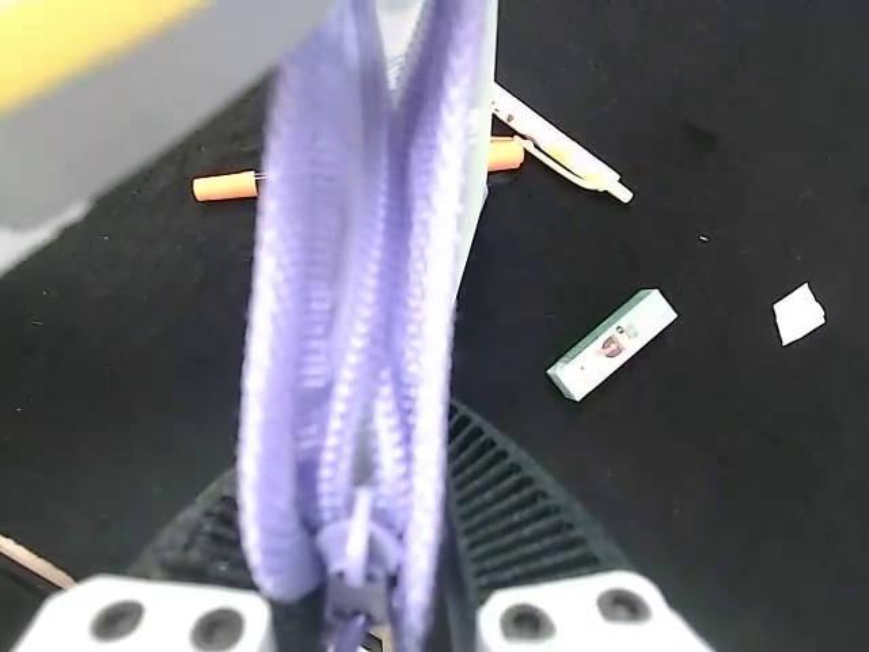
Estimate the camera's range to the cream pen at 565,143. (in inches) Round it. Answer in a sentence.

The camera is separated from the cream pen at 565,143 by 11 in.

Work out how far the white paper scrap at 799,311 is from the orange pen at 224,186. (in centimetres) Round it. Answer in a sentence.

A string stretched from the white paper scrap at 799,311 to the orange pen at 224,186 would measure 27 cm.

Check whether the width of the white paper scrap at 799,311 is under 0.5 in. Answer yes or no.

No.

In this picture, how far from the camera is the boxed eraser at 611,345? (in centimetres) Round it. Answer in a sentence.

Measured from the camera, the boxed eraser at 611,345 is 28 cm away.

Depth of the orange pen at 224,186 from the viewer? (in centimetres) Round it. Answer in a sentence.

Along the camera's viewing axis, the orange pen at 224,186 is 27 cm out.

